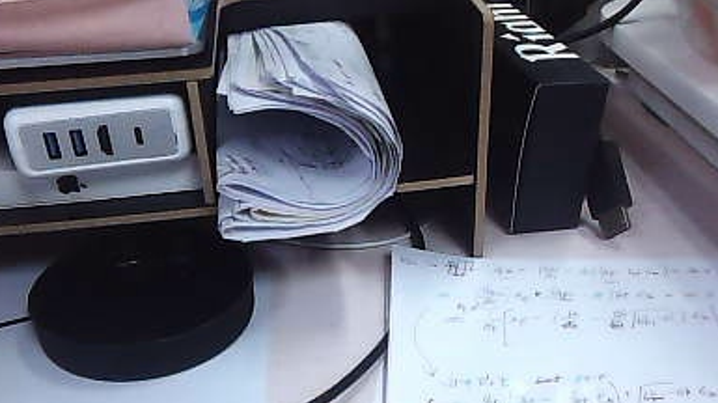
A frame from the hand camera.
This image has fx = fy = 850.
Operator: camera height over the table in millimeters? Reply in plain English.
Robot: The camera is at 222 mm.
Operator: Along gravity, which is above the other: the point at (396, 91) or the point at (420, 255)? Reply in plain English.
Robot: The point at (396, 91) is higher.
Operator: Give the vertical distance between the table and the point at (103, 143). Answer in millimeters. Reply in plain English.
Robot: Its height is 76 mm.
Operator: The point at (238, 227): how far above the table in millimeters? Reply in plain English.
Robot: It's 48 mm up.
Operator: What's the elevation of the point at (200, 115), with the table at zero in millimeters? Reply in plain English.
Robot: It's 87 mm up.
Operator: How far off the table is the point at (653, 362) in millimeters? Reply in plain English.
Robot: Its height is 0 mm.
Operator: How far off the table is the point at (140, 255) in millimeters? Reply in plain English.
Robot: It's 16 mm up.
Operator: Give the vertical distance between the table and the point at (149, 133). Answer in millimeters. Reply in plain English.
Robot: It's 79 mm up.
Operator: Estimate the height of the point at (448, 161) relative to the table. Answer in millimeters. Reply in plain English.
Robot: Its height is 47 mm.
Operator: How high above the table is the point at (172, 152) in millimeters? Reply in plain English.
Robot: It's 68 mm up.
